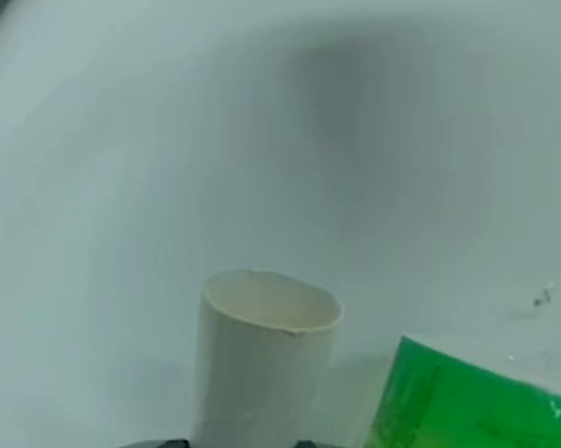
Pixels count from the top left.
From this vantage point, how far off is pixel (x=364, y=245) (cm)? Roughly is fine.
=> about 16 cm
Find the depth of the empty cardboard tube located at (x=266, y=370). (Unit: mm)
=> about 69 mm
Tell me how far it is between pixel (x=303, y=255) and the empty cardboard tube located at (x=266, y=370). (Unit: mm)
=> about 105 mm
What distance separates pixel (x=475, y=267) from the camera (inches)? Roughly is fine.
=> about 5 in
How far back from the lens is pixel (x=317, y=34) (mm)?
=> about 203 mm
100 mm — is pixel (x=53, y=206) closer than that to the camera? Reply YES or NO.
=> NO
